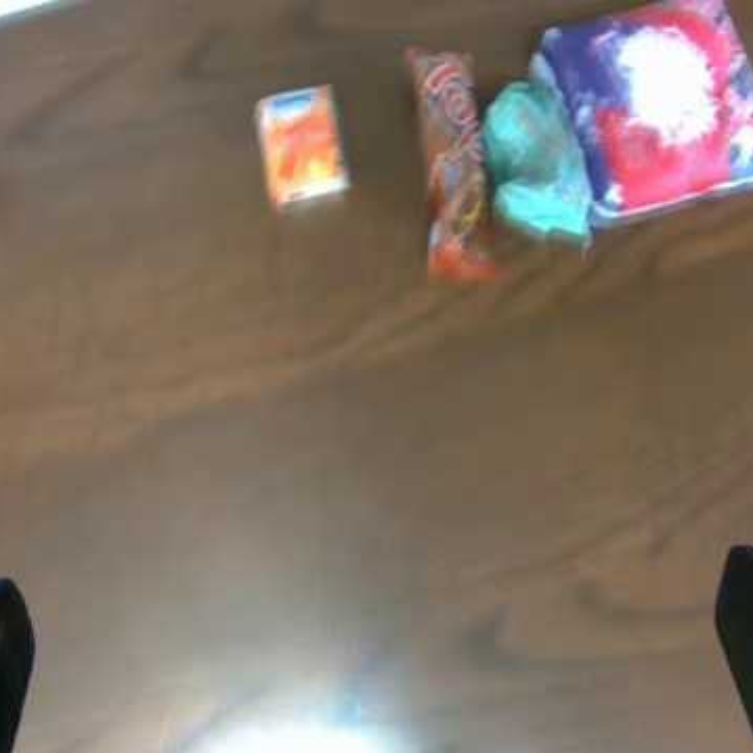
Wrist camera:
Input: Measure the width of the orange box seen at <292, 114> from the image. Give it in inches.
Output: roughly 2.1 in
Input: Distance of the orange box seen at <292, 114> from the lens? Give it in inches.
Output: I'd estimate 18.8 in.
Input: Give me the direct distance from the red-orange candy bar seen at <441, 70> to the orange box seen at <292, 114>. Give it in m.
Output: I'd say 0.110 m.
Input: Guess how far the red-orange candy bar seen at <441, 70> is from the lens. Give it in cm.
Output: About 47.9 cm.
